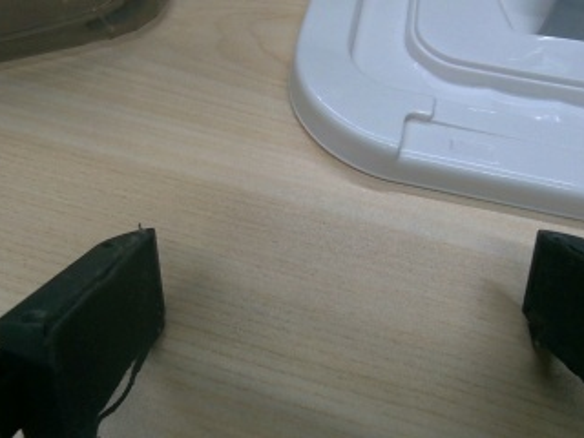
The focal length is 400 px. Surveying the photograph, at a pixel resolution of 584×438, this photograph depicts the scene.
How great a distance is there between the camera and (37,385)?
0.178 feet

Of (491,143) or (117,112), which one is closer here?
(491,143)

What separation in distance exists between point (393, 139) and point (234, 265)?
0.054m

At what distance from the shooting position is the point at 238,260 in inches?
4.13

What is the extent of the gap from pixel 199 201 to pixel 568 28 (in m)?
0.128

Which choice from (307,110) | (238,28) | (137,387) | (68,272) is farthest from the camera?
(238,28)

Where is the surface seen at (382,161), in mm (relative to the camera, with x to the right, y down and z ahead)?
(25, -16, 109)

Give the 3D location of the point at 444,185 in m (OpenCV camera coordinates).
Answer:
(0.042, -0.009, 0.109)

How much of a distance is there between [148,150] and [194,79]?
32mm

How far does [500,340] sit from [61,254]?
0.114 meters

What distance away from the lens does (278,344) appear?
9.4 cm

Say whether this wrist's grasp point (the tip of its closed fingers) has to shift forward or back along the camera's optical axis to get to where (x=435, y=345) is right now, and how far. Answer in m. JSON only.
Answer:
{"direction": "back", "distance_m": 0.019}

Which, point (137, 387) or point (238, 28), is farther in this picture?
point (238, 28)

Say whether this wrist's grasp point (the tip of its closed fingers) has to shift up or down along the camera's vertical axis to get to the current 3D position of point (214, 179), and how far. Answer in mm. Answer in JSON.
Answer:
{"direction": "up", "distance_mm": 18}

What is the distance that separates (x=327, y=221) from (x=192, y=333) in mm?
45

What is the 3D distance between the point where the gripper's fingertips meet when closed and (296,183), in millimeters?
21

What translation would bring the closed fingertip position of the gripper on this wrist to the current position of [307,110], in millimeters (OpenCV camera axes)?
(-9, -39, 6)

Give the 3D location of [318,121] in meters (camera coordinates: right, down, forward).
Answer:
(0.008, -0.028, 0.115)

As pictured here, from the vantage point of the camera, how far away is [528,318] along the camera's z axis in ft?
0.302

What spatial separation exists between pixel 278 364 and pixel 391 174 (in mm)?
59

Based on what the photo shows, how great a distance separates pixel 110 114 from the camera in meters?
0.130

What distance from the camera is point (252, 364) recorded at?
0.303ft

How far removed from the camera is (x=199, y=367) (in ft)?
0.303

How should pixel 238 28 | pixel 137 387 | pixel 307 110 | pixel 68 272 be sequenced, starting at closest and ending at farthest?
1. pixel 68 272
2. pixel 137 387
3. pixel 307 110
4. pixel 238 28

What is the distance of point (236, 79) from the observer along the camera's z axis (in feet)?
0.446

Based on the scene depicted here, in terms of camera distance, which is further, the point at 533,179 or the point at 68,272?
the point at 533,179

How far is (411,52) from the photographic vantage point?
128 millimetres
